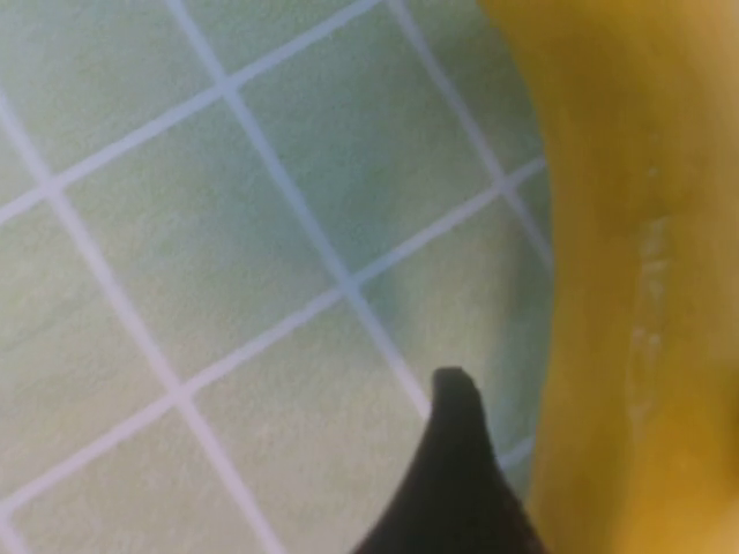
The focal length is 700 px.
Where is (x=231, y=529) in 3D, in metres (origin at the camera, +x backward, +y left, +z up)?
(-0.153, 0.029, -0.051)

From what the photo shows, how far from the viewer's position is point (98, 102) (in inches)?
6.21

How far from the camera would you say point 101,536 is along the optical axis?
0.493 feet

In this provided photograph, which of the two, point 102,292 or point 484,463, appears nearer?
point 484,463

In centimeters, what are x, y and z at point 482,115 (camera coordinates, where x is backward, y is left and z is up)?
(-16.6, -2.7, 4.2)

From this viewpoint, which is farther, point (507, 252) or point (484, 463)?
point (507, 252)

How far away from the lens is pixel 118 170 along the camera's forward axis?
15.7 centimetres

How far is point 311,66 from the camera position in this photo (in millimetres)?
163

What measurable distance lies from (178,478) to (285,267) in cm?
5.2

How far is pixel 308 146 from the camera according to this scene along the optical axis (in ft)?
0.530

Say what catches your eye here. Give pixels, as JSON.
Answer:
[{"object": "banana", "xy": [636, 231]}]

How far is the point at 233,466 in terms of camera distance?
15.4cm

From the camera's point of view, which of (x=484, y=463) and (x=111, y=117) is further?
(x=111, y=117)

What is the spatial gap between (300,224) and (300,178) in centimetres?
1.1

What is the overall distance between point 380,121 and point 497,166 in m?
0.029

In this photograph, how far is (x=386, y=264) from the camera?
0.161m

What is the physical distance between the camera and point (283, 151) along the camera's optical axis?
161mm

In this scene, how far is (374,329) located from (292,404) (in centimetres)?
2.5
